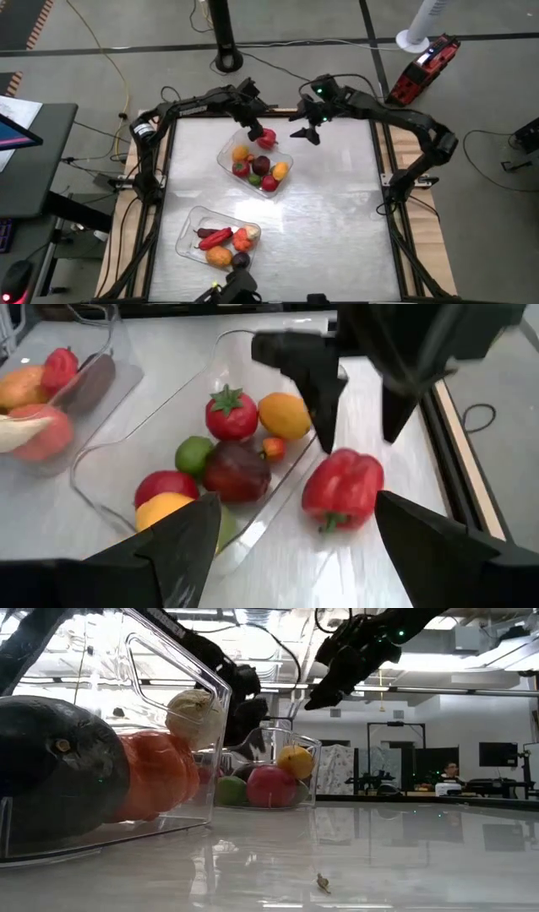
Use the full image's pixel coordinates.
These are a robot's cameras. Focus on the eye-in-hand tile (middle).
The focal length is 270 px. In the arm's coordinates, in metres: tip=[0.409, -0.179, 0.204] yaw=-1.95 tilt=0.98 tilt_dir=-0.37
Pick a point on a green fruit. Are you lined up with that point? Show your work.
Green fruit: pixel (194, 454)
Going straight down, the gripper lands at: (287, 593)
Gap right in the picture ≈ -0.103 m
Gap up in the picture ≈ 0.134 m
Picture right, in the arm's axes = (cos(yaw), sin(yaw)) = (cos(-1.95), sin(-1.95)) = (-0.370, -0.929)
Picture up, in the arm's axes = (-sin(yaw), cos(yaw)) = (0.929, -0.370)
Move = gap right × picture right + gap up × picture up = -0.103 × (-0.370, -0.929) + 0.134 × (0.929, -0.370) = (0.163, 0.046) m
New position = tip + move = (0.409, -0.179) + (0.163, 0.046) = (0.572, -0.133) m
Distance to move = √(0.163² + 0.046²) = 0.169 m
Lined up (within 0.02 m)? 0.169 ≥ 0.02, so no
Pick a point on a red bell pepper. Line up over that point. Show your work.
Red bell pepper: pixel (343, 490)
Going straight down, the gripper lands at: (287, 593)
Gap right in the picture ≈ 0.052 m
Gap up in the picture ≈ 0.077 m
Picture right, in the arm's axes = (cos(yaw), sin(yaw)) = (cos(-1.95), sin(-1.95)) = (-0.370, -0.929)
Picture up, in the arm's axes = (-sin(yaw), cos(yaw)) = (0.929, -0.370)
Move = gap right × picture right + gap up × picture up = 0.052 × (-0.370, -0.929) + 0.077 × (0.929, -0.370) = (0.052, -0.077) m
New position = tip + move = (0.409, -0.179) + (0.052, -0.077) = (0.461, -0.256) m
Distance to move = √(0.052² + (-0.077)²) = 0.093 m
Lined up before moving (within 0.02 m)? 0.093 ≥ 0.02, so no
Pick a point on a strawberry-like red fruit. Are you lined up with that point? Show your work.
Strawberry-like red fruit: pixel (231, 414)
Going straight down, the gripper lands at: (287, 593)
Gap right in the picture ≈ -0.061 m
Gap up in the picture ≈ 0.175 m
Picture right, in the arm's axes = (cos(yaw), sin(yaw)) = (cos(-1.95), sin(-1.95)) = (-0.370, -0.929)
Picture up, in the arm's axes = (-sin(yaw), cos(yaw)) = (0.929, -0.370)
Move = gap right × picture right + gap up × picture up = -0.061 × (-0.370, -0.929) + 0.175 × (0.929, -0.370) = (0.185, -0.008) m
New position = tip + move = (0.409, -0.179) + (0.185, -0.008) = (0.594, -0.187) m
Distance to move = √(0.185² + (-0.008)²) = 0.185 m
Lined up (within 0.02 m)? 0.185 ≥ 0.02, so no
